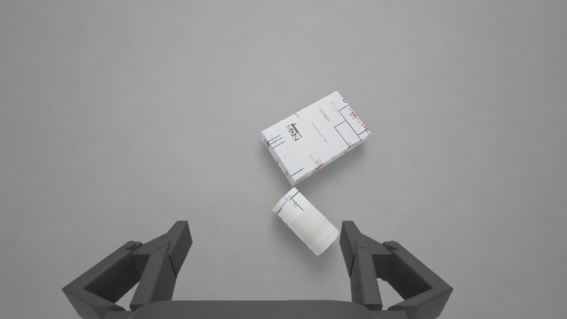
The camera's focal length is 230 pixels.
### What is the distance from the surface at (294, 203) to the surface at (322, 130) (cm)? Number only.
7.2

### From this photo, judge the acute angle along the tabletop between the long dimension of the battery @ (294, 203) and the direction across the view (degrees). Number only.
45

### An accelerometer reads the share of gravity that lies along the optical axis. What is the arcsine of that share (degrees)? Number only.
71

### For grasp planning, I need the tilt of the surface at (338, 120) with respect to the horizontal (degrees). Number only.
0

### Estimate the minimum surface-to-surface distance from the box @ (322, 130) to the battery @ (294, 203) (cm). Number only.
0.4

